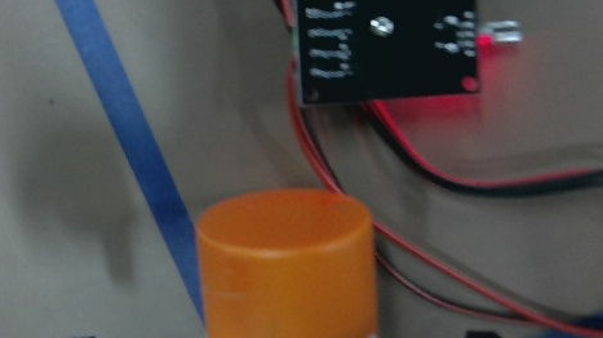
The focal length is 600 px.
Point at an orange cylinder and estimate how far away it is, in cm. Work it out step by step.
Pixel: (287, 259)
Edges: (207, 321), (376, 313)
Apparent span = √((376 - 207)² + (321 - 313)²) = 169 px
Real span ≈ 4.2 cm
Depth = focal length × real span / apparent span = 600 × 4.2 / 169 = 14.9 cm
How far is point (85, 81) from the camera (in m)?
0.17
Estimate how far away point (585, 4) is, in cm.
17.2
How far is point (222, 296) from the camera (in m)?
0.14
